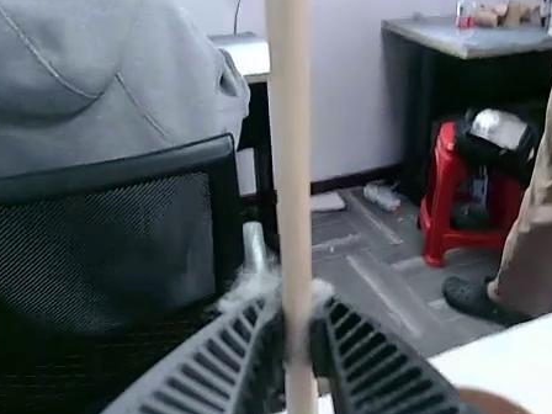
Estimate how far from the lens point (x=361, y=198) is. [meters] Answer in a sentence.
From where the picture was taken, point (x=361, y=198) is about 2.39 meters away.
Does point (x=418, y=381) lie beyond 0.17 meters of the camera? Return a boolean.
False
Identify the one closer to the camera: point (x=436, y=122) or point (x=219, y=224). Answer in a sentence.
Comparing point (x=436, y=122) and point (x=219, y=224), the smaller distance from the camera belongs to point (x=219, y=224).
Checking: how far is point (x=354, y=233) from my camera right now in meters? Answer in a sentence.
Looking through the camera, point (x=354, y=233) is about 2.14 meters away.
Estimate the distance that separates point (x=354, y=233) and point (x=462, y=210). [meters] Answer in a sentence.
The direct distance between point (x=354, y=233) and point (x=462, y=210) works out to 0.42 meters.
